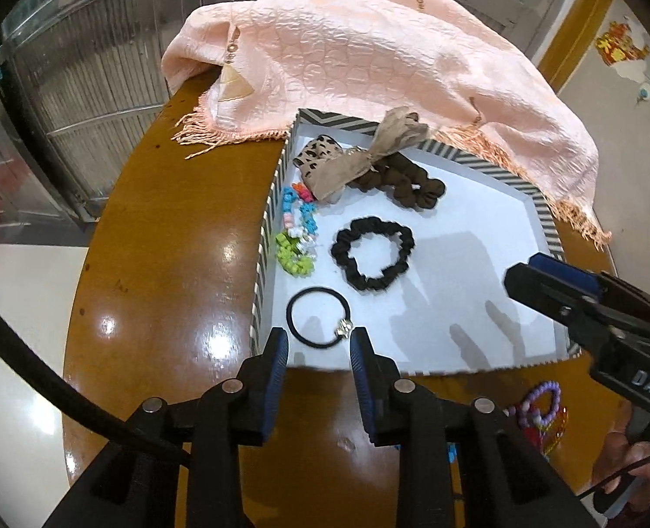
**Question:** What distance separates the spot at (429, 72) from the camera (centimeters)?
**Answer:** Roughly 25.0 cm from the viewpoint.

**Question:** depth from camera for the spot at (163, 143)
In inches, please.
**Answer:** Around 9.2 in.

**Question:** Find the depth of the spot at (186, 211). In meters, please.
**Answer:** It's 0.206 m away.

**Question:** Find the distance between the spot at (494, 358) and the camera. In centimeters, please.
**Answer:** Estimated at 19.6 cm.

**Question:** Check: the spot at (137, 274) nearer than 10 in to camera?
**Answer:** Yes

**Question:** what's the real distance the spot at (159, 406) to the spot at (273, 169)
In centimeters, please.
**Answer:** I get 22.1 cm.

